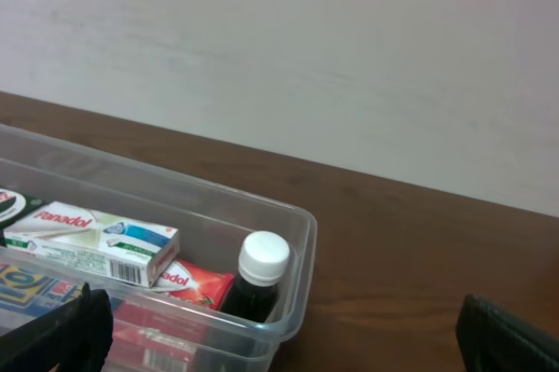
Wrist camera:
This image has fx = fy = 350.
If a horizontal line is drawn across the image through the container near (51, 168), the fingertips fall below it.
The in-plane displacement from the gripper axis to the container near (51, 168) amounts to 20.8 cm to the left and 3.8 cm down.
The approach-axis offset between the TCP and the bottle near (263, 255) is 11.0 cm.
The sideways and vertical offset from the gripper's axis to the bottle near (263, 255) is 1.3 cm to the left and 5.5 cm down.
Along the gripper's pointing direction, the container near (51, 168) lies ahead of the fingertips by 21.6 cm.
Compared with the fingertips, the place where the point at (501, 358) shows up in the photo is lower.
